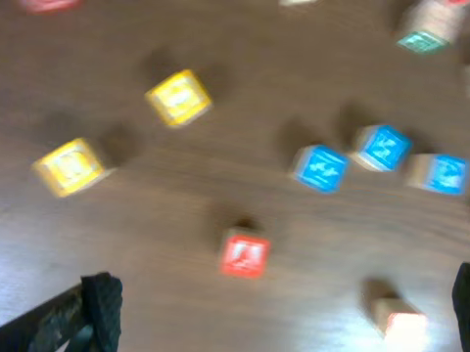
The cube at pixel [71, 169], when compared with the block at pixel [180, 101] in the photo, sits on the left.
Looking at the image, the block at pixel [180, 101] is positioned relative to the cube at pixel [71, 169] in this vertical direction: up.
